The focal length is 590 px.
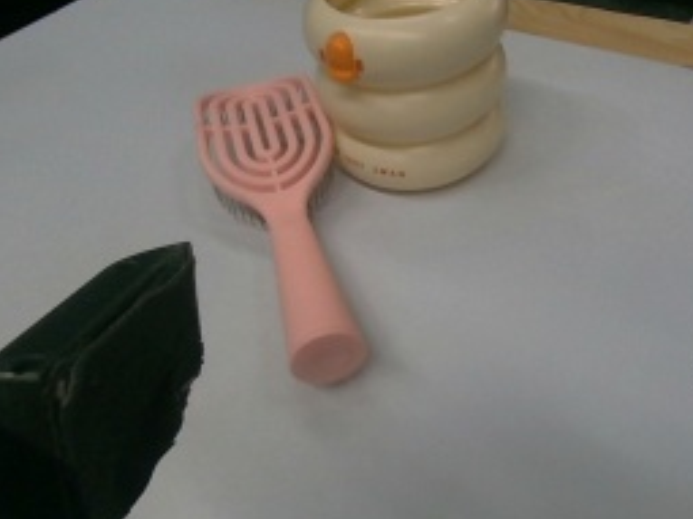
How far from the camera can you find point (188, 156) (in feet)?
1.258

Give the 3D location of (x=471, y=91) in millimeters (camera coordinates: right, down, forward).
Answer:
(61, -82, 281)

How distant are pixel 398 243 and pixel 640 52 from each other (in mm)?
264

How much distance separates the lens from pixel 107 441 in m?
0.067

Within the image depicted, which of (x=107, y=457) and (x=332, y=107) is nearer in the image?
(x=107, y=457)

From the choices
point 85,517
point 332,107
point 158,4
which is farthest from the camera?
point 158,4

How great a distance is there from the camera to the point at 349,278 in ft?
0.953

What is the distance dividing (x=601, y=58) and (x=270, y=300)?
27.8cm

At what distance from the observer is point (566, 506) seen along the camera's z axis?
0.203 m

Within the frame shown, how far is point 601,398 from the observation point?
0.742 ft

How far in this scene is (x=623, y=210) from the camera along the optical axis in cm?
28.9

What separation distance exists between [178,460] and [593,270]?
19.8cm

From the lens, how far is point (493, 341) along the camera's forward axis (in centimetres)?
25.3

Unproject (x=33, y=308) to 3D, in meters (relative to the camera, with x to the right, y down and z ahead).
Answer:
(-0.158, 0.025, 0.314)

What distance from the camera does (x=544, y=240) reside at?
285mm

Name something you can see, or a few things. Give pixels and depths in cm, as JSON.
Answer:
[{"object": "hairbrush", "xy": [281, 207], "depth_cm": 29.9}, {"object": "container", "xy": [403, 66], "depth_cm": 26.2}]

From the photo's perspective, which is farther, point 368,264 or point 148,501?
point 368,264

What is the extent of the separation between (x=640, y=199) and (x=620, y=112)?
0.256 ft
